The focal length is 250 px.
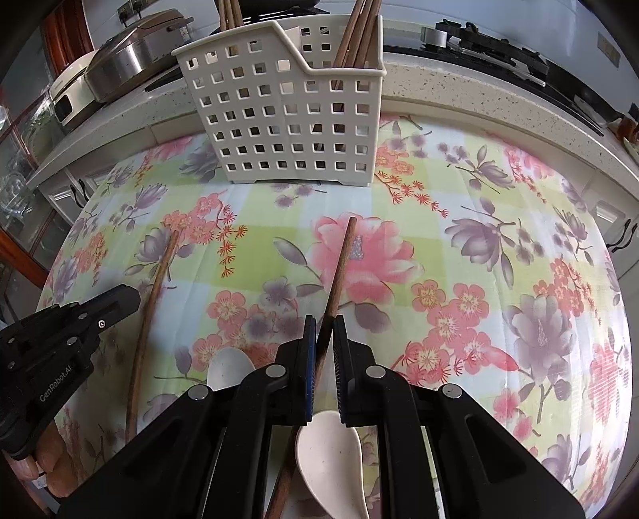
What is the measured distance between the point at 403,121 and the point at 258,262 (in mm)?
225

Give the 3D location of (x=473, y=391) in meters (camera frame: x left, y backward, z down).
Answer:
(-0.096, -0.117, 0.080)

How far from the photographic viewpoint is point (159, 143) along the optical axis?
1.006 feet

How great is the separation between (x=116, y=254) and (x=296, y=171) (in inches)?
8.40

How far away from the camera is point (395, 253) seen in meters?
0.173

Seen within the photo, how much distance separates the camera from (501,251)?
0.166 metres

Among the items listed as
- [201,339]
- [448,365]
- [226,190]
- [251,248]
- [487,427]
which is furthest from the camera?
[226,190]

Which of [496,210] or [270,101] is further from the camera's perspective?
[496,210]

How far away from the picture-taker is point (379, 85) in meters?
0.124

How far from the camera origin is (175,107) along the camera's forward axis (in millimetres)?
225

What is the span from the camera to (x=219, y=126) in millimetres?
167

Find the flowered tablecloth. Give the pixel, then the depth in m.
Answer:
(479, 248), 0.169 m

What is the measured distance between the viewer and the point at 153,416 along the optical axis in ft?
0.388

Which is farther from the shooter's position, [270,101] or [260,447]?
[270,101]

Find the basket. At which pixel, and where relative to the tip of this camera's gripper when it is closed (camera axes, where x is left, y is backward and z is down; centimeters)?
(288, 119), offset (2.5, -3.0, -14.3)

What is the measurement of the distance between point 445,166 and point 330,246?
16.1 centimetres

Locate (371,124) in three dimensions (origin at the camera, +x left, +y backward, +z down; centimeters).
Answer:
(-3.6, -15.3, -9.9)

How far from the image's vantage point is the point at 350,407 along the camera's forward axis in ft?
0.216

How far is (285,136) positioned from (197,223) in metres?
0.112
